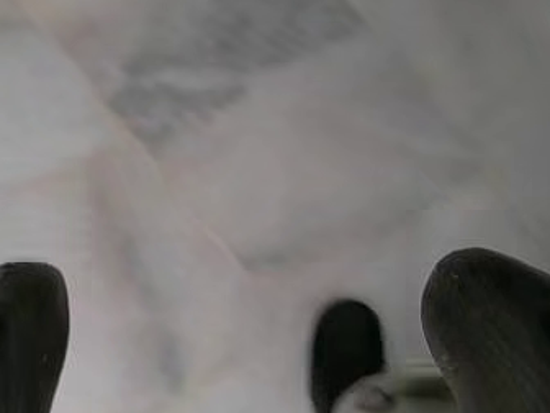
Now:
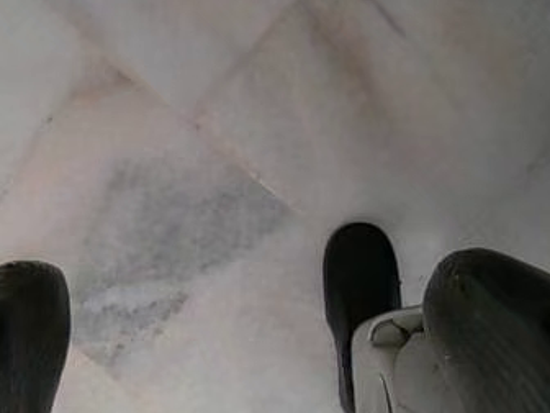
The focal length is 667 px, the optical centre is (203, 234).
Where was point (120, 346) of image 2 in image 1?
[166, 126]
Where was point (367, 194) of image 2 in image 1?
[444, 18]
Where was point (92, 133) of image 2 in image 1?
out of view
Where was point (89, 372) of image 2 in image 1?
[129, 147]
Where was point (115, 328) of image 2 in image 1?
[165, 108]
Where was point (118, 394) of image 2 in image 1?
[155, 174]
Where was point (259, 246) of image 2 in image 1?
[326, 51]
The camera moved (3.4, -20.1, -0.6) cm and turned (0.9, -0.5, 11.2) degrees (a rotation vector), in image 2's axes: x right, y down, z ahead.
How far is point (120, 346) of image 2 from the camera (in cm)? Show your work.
In image 1: (166, 126)
Lens distortion: small
Corrected for the turn = (166, 126) rotated by (-0.9, 0.5, -11.2) degrees = (153, 145)
Parallax in y = 145 - 346 = -201 px
Pixels from centre = 145 - 234 = -89 px
Depth = (focal length * move down - pixels from centre * move ahead) / parallax = (667 * (-20.1) - (-89) * (-0.6)) / (-201) = (-13406.7 - 53.4) / (-201) = -13460.1 / (-201) = 67.0 cm
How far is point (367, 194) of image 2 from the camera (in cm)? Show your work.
In image 1: (444, 18)
Lens distortion: small
Corrected for the turn = (444, 18) rotated by (-0.9, 0.5, -11.2) degrees = (404, -14)
Parallax in y = -14 - 194 = -208 px
Pixels from centre = -14 - 234 = -248 px
Depth = (focal length * move down - pixels from centre * move ahead) / parallax = (667 * (-20.1) - (-248) * (-0.6)) / (-208) = (-13406.7 - 148.8) / (-208) = -13555.5 / (-208) = 65.2 cm
